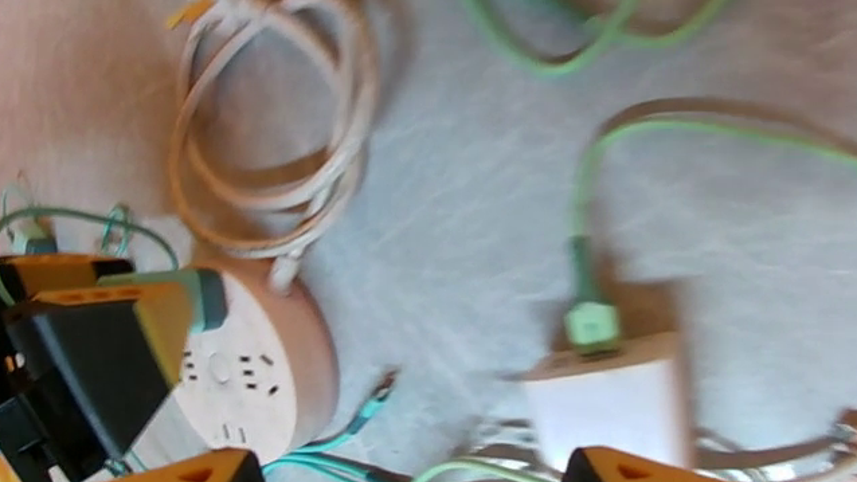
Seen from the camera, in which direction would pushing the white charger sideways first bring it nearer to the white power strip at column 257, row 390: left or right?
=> left
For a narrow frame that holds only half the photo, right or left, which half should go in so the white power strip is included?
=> left
